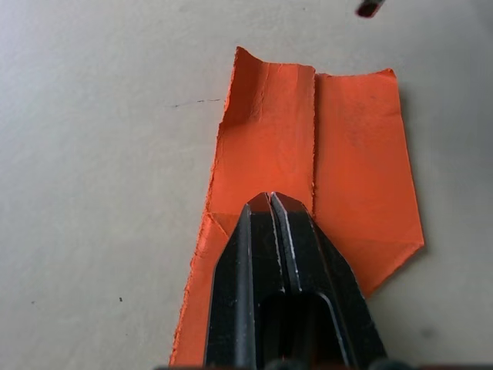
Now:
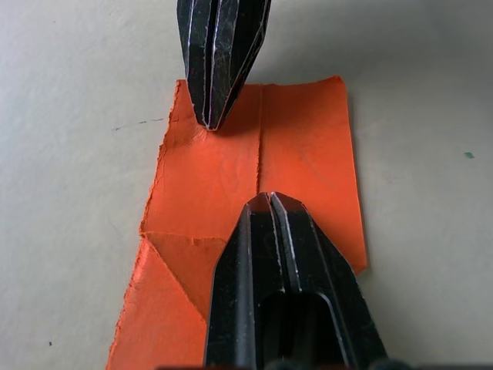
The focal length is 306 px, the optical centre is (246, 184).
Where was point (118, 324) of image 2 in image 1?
[186, 289]
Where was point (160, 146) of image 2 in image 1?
[220, 124]
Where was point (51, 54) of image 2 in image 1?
[109, 34]
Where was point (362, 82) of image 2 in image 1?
[414, 75]
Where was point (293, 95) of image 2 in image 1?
[346, 84]
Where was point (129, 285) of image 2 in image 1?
[195, 254]
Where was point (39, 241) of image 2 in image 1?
[105, 206]
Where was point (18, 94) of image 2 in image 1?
[79, 69]
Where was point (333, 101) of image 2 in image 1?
[386, 92]
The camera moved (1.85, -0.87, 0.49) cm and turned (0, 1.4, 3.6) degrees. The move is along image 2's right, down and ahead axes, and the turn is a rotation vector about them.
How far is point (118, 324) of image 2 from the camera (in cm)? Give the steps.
Same point in image 1: (186, 289)
Lens distortion: small
Without the rotation = (186, 289) rotated by (0, -1.4, -3.6) degrees = (185, 293)
Disparity in x = 185 − 118 = 67 px
Pixels from centre = 185 − 246 = -61 px
Depth = (focal length × move right − pixels from centre × move ahead) ÷ disparity = (306 × 1.85 − (-61) × 0.49) ÷ 67 = (566.1 − (-29.89)) ÷ 67 = 595.99 ÷ 67 = 8.9 cm
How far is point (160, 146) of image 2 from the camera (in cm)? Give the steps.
Same point in image 1: (220, 124)
Lens distortion: small
Without the rotation = (220, 124) rotated by (0, -1.4, -3.6) degrees = (209, 126)
Disparity in x = 209 − 160 = 49 px
Pixels from centre = 209 − 246 = -37 px
Depth = (focal length × move right − pixels from centre × move ahead) ÷ disparity = (306 × 1.85 − (-37) × 0.49) ÷ 49 = (566.1 − (-18.13)) ÷ 49 = 584.23 ÷ 49 = 11.9 cm
